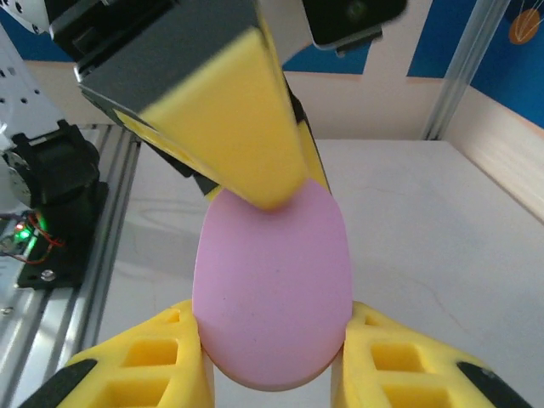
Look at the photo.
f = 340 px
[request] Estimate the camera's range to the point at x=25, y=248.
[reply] That's 42.6 centimetres.
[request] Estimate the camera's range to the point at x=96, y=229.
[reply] That's 46.4 centimetres.
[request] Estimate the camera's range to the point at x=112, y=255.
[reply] That's 43.8 centimetres.
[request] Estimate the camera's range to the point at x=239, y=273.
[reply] That's 8.3 centimetres.
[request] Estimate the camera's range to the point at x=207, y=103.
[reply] That's 7.8 centimetres.
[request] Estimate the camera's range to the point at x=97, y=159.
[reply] That's 40.5 centimetres.
